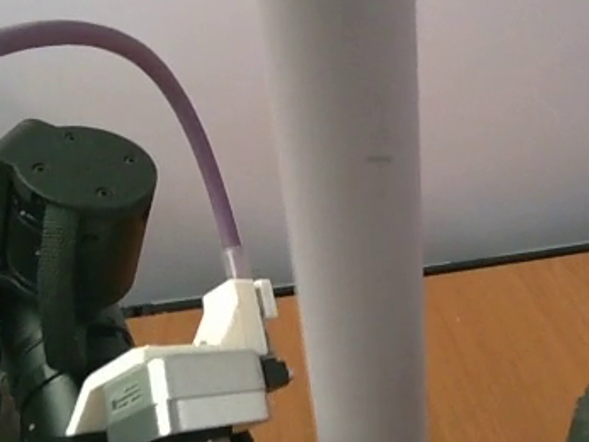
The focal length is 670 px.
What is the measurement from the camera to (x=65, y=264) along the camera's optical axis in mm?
253

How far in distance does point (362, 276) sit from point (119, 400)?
15.7cm

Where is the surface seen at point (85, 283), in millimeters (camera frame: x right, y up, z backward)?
(-85, -25, -270)

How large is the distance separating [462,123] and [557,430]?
312 mm

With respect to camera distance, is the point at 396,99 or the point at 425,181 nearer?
the point at 396,99

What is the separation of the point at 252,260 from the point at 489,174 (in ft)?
0.903

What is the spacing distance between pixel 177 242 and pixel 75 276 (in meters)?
0.471

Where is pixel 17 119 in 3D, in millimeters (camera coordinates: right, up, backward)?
(-273, 100, -645)

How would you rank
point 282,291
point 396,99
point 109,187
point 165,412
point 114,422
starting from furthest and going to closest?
point 282,291, point 109,187, point 114,422, point 165,412, point 396,99

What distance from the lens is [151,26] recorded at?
60.0 cm

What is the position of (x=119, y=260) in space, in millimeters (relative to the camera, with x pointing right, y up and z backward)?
(-72, -16, -274)

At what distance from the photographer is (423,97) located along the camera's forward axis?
2.187 feet

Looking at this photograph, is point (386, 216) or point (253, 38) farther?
point (253, 38)

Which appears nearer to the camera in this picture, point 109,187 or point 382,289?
point 382,289

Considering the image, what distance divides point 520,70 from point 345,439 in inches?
24.45

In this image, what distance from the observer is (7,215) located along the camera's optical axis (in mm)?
268

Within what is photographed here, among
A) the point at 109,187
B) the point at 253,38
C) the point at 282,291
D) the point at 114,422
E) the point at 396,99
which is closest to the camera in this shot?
the point at 396,99

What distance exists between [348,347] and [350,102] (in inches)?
1.47

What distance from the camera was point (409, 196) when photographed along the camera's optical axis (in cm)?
8.4

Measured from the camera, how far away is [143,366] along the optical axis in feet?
0.685

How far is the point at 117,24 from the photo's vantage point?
0.596m

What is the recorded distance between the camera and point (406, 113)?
3.08 inches

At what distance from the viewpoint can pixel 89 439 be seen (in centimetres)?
23.8
